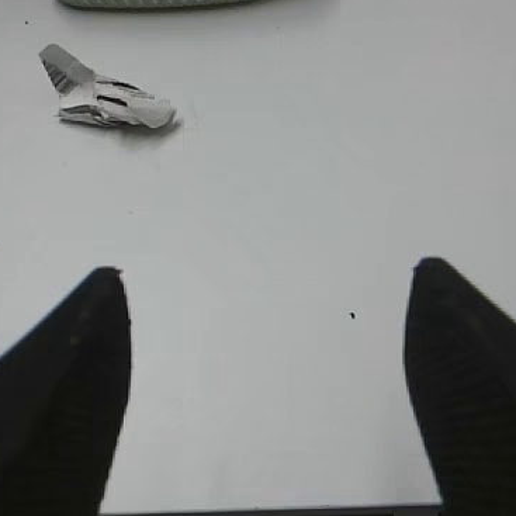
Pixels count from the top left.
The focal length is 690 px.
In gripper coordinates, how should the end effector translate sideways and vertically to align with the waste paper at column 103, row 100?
It's 0.098 meters to the left and 0.067 meters down.
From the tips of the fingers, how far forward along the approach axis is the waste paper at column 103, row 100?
The waste paper at column 103, row 100: 0.316 meters.
